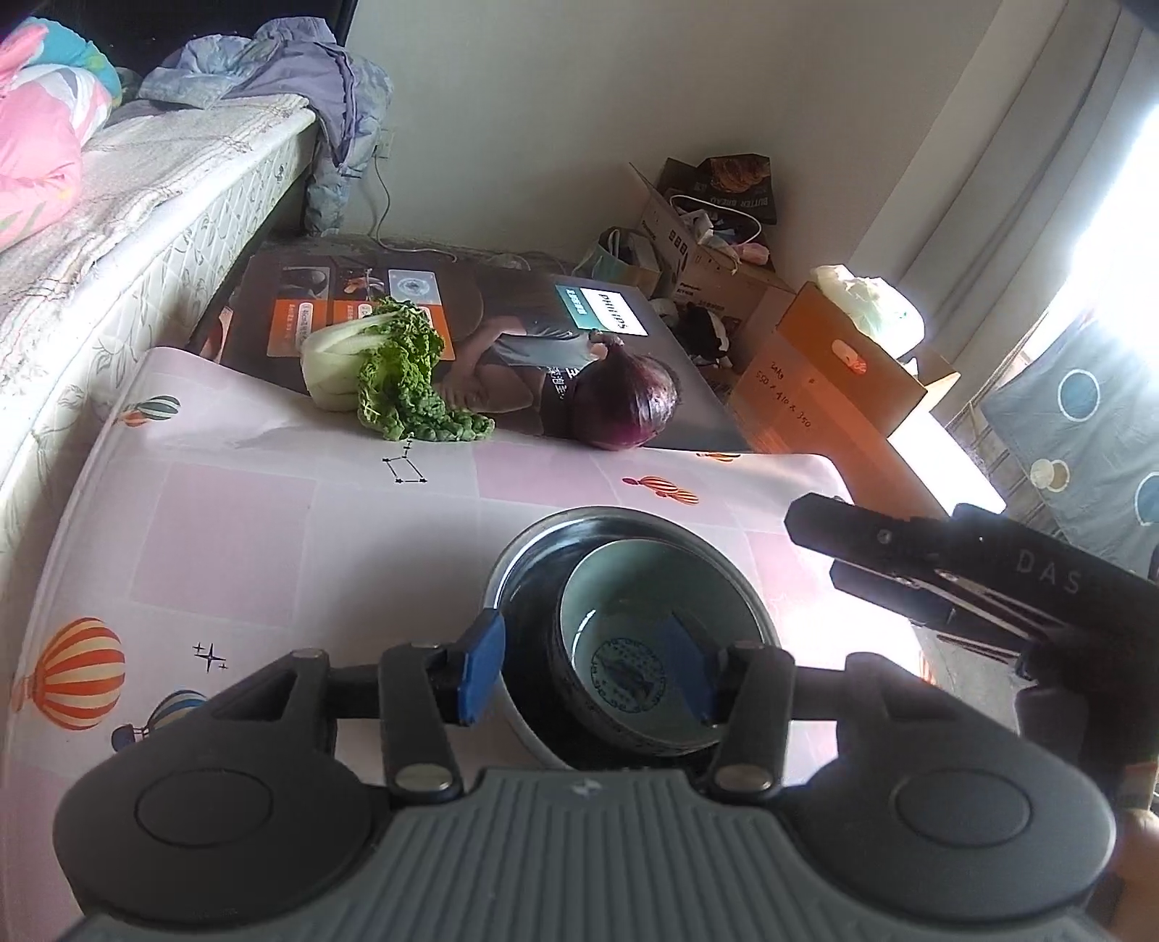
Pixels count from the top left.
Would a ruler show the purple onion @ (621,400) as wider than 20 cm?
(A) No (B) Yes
A
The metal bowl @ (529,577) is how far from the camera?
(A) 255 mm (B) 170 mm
A
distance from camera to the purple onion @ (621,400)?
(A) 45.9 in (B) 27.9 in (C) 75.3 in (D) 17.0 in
D
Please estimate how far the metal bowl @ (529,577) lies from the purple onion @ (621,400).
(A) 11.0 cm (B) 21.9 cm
B
